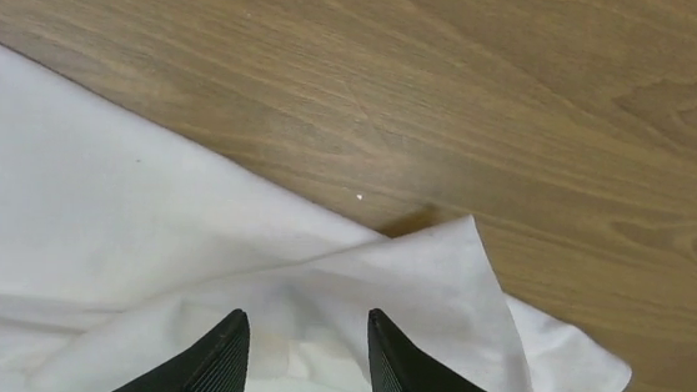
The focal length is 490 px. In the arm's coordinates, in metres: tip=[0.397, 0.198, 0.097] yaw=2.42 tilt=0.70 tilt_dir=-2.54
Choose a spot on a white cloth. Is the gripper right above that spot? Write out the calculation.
White cloth: pixel (93, 240)
Going straight down, the gripper lands at: (286, 283)
Offset right in the picture ≈ -0.076 m
Offset up in the picture ≈ 0.017 m
Picture right, in the arm's axes = (cos(yaw), sin(yaw)) = (cos(2.42), sin(2.42)) = (-0.751, 0.661)
Picture up, in the arm's axes = (-sin(yaw), cos(yaw)) = (-0.661, -0.751)
Move = offset right × picture right + offset up × picture up = -0.076 × (-0.751, 0.661) + 0.017 × (-0.661, -0.751) = (0.046, -0.063) m
Target = tip + move = (0.397, 0.198) + (0.046, -0.063) = (0.443, 0.135) m
Distance to move = √(0.046² + (-0.063)²) = 0.078 m
Lined up (within 0.02 m)? 0.078 ≥ 0.02, so no
